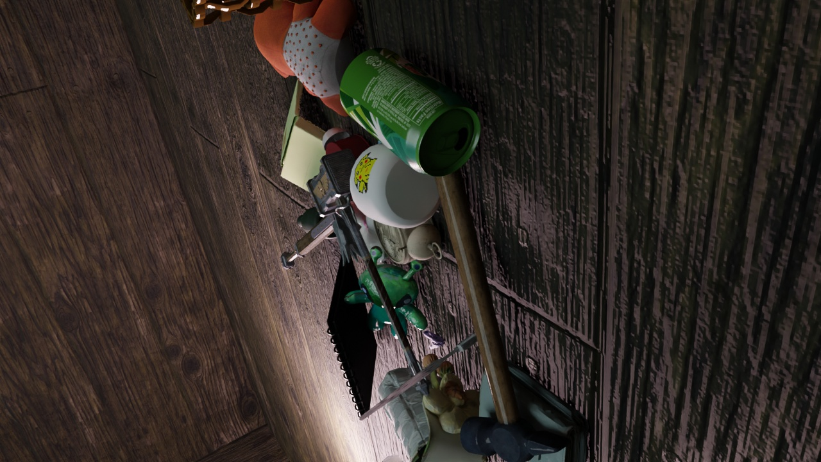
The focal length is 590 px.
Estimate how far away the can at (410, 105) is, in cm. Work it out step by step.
Edges: (351, 61), (469, 159)
Actual size parallel to the image plane ≈ 15.4 cm
Size in the image = √((469 - 351)² + (159 - 61)²) = 153 px
Depth = focal length × actual size / size in the image = 590 × 15.4 / 153 = 59.4 cm
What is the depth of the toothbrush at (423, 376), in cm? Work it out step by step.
Edges: (359, 420), (476, 336)
Actual size parallel to the image plane ≈ 16.9 cm
Size in the image = √((476 - 359)² + (420 - 336)²) = 144 px
Depth = focal length × actual size / size in the image = 590 × 16.9 / 144 = 69.2 cm
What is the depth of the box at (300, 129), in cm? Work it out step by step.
Edges: (300, 82), (287, 181)
Actual size parallel to the image plane ≈ 16.3 cm
Size in the image = √((300 - 287)² + (181 - 82)²) = 100 px
Depth = focal length × actual size / size in the image = 590 × 16.3 / 100 = 96.2 cm
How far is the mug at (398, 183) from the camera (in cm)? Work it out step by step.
Edges: (352, 166), (431, 216)
Actual size parallel to the image plane ≈ 10.5 cm
Size in the image = √((431 - 352)² + (216 - 166)²) = 93 px
Depth = focal length × actual size / size in the image = 590 × 10.5 / 93 = 66.6 cm
